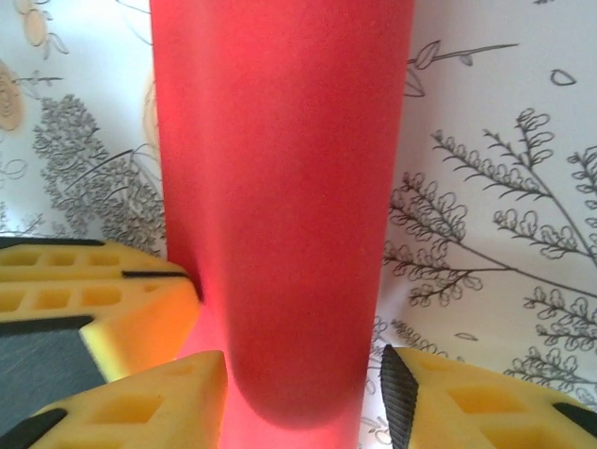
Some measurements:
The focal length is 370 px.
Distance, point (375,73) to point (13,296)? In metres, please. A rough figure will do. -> roughly 0.11 metres
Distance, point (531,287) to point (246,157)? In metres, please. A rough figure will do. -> roughly 0.07 metres
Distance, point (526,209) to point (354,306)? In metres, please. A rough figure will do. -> roughly 0.04 metres
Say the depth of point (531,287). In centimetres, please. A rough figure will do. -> About 8 centimetres from the camera.
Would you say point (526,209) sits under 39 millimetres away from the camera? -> no
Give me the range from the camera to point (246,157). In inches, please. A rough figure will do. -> Maybe 3 inches.
